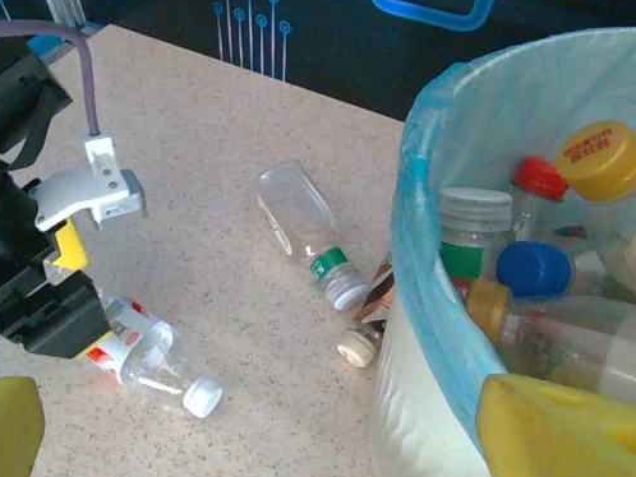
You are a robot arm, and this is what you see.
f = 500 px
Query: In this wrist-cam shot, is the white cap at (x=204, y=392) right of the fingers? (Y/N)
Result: N
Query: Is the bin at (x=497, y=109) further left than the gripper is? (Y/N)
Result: N
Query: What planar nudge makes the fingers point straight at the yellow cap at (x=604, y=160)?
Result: 13.6 centimetres to the right and 0.6 centimetres up
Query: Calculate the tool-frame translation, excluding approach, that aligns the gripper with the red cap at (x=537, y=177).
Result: 17.1 centimetres to the right and 4.1 centimetres down
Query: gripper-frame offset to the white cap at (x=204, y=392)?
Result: 4.2 centimetres to the left, 25.4 centimetres down and 24.9 centimetres forward
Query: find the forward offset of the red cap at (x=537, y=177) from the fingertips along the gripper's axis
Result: 21.3 centimetres
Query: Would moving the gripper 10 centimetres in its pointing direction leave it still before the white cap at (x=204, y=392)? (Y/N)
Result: Y
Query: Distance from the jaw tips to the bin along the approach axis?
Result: 20.1 centimetres
